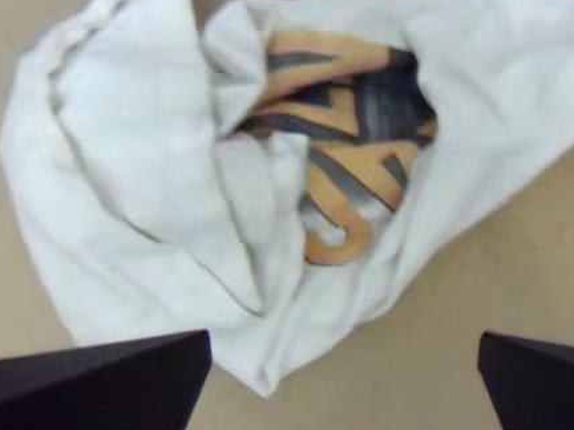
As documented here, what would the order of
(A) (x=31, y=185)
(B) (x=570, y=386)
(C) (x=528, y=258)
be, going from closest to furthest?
(B) (x=570, y=386)
(A) (x=31, y=185)
(C) (x=528, y=258)

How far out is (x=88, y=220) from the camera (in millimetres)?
225

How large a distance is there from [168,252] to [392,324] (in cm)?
16.3

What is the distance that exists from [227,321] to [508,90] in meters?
0.210

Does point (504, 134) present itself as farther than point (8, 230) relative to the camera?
No

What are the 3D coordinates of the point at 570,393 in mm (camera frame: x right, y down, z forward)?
(48, 31, 63)

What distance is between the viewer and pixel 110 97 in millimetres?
224

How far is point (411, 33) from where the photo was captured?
291mm

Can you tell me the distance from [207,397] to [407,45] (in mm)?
276

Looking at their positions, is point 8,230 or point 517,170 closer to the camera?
point 517,170

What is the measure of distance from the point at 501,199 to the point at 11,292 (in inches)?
13.21

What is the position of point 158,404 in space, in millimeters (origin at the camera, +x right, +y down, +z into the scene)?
(-26, 37, 84)

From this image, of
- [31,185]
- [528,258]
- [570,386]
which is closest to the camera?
[570,386]

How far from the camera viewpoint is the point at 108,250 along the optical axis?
22.7 centimetres

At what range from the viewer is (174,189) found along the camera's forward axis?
0.223m

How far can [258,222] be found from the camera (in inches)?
9.47

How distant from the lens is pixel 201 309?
244 millimetres

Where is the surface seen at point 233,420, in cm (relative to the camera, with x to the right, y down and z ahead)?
(-4.0, 14.0, 29.1)

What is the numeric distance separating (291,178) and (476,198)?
10.7 centimetres

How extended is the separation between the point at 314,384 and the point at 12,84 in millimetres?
315

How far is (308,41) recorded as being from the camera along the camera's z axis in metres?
0.269

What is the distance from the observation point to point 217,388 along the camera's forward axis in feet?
0.960

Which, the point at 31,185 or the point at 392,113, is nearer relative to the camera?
the point at 31,185
